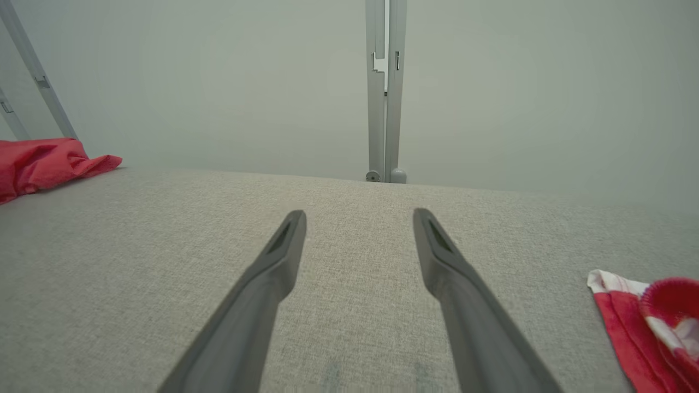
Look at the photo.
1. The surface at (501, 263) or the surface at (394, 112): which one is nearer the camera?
surface at (501, 263)
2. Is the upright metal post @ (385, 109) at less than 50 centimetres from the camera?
No
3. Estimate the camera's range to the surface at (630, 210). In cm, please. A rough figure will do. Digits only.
29
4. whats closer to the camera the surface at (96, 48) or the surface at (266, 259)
surface at (266, 259)
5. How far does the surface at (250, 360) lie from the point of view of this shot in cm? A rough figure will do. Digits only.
6
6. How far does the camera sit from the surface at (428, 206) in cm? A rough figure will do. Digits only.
30
